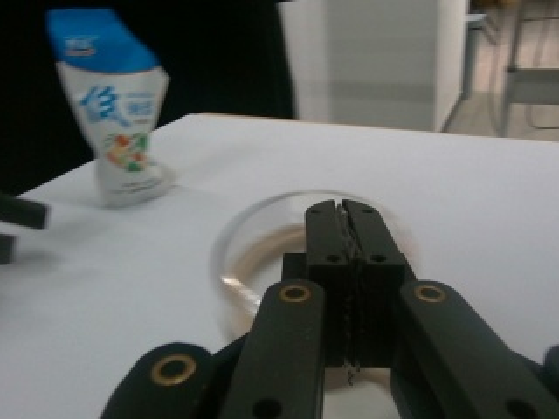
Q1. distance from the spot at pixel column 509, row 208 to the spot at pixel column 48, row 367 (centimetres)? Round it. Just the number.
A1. 37

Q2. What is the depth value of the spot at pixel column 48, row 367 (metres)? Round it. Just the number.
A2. 0.26

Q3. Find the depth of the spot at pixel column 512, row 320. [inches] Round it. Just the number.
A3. 9

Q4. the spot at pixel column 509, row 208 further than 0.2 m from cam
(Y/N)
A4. Y.

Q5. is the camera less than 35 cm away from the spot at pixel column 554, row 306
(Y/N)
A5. Y.

